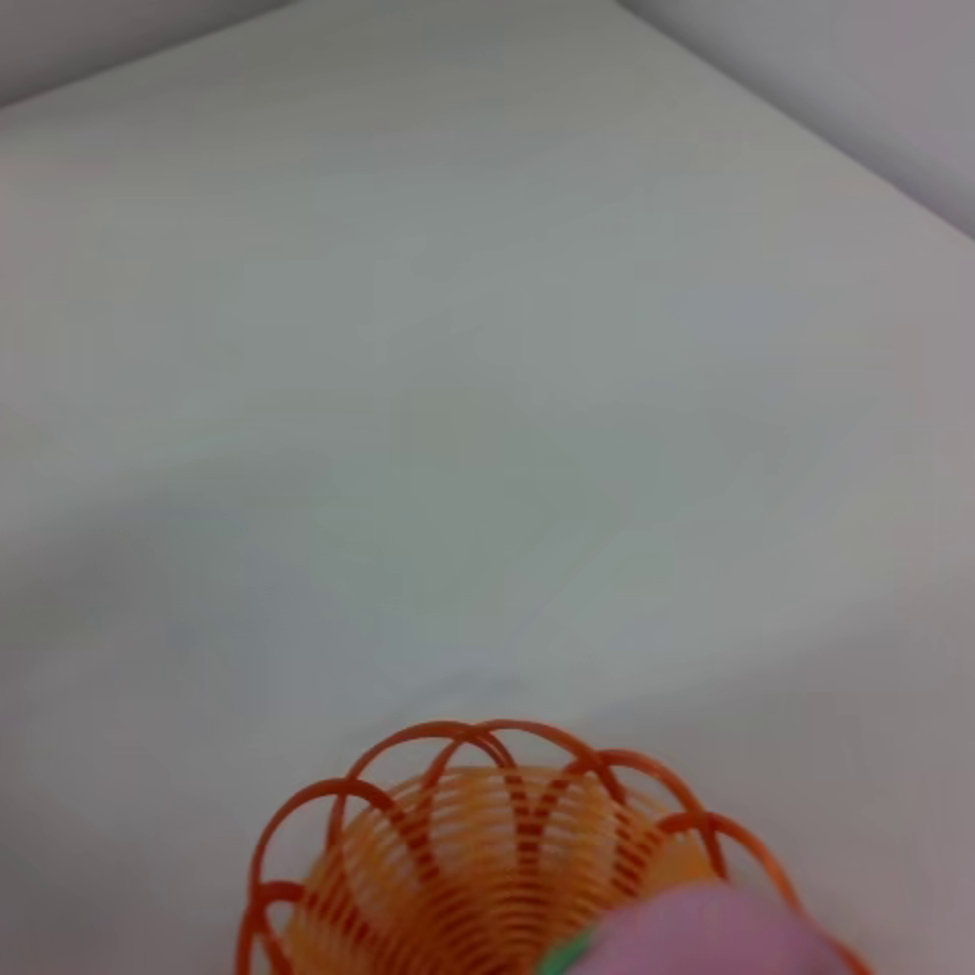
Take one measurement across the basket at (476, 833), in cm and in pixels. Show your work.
Physical size ≈ 12.6 cm
Edge pixels: (258, 847), (764, 847)
Size in pixels = 764 - 258 = 506 px
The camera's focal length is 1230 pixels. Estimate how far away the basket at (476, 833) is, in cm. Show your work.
Depth = focal length · physical size / size in pixels = 1230 · 12.6 / 506 = 30.6 cm
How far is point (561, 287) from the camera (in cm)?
46.8
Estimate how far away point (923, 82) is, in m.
0.453
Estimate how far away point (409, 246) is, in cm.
50.2
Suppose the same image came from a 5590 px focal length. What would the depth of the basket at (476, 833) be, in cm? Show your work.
Depth = focal length · physical size / size in pixels = 5590 · 12.6 / 506 = 139.2 cm
